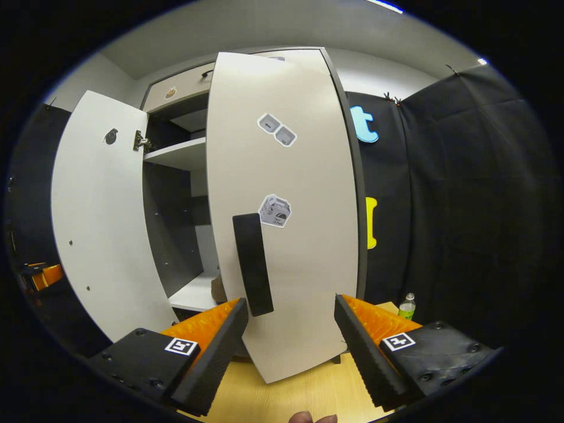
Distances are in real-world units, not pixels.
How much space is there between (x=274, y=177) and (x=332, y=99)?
241 millimetres

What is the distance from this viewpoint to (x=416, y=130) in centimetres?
83.5

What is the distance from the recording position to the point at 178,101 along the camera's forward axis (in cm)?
34.7

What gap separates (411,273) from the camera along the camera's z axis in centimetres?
92.8

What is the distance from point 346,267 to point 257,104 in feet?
1.254

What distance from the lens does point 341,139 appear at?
0.328 m

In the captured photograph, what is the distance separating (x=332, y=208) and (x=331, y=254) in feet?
0.318

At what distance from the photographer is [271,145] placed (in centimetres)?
29.3

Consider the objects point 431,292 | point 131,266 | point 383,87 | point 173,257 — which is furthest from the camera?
point 383,87

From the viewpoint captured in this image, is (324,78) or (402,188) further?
(402,188)

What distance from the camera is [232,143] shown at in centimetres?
27.5

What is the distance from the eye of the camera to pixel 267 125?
0.289 m

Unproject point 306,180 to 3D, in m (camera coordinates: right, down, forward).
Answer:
(0.041, -0.059, 0.312)

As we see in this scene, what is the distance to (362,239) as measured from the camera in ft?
1.133

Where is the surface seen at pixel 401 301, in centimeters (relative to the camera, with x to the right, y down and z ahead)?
(83.2, 70.3, 97.3)

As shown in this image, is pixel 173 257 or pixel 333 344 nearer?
pixel 333 344

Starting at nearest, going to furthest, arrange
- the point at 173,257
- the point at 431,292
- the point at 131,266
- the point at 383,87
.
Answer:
the point at 131,266 < the point at 173,257 < the point at 431,292 < the point at 383,87

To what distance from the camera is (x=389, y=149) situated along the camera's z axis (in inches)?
37.14

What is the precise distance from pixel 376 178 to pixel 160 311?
116.2 centimetres

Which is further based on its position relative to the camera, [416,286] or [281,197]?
[416,286]

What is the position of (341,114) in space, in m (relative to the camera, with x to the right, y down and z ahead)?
(0.122, -0.230, 0.328)

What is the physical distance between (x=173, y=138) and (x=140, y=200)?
0.283 m

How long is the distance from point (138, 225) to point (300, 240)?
37.5 cm
